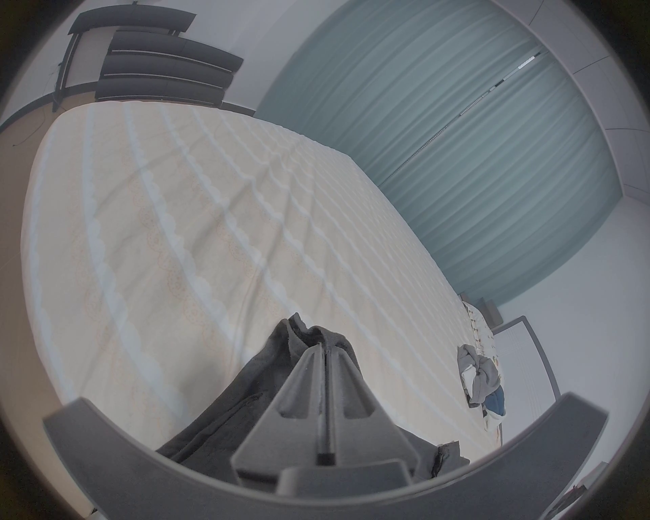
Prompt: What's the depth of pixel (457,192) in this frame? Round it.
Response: Pixel (457,192) sits about 121 cm away.

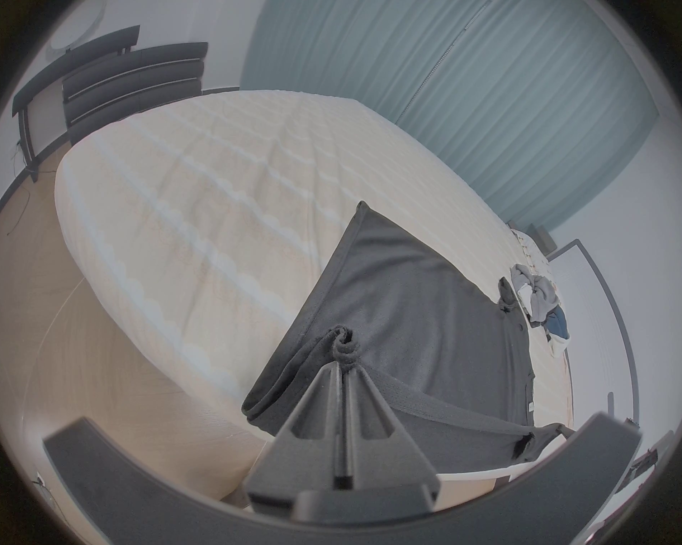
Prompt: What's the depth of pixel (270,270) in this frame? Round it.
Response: Pixel (270,270) sits about 18 cm away.

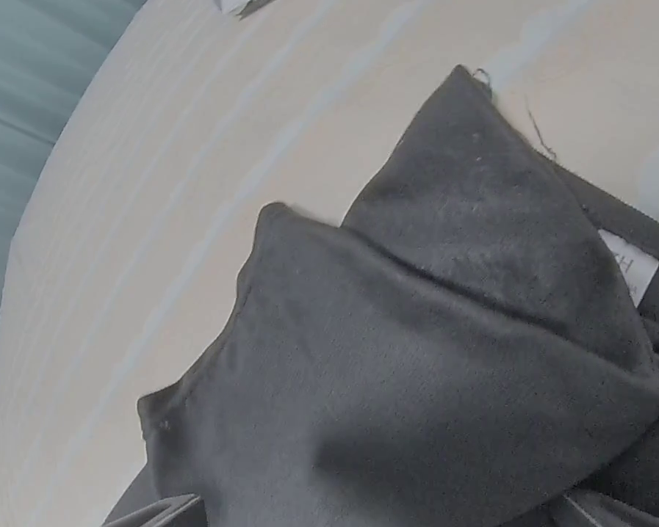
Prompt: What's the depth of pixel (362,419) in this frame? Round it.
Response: Pixel (362,419) sits about 12 cm away.

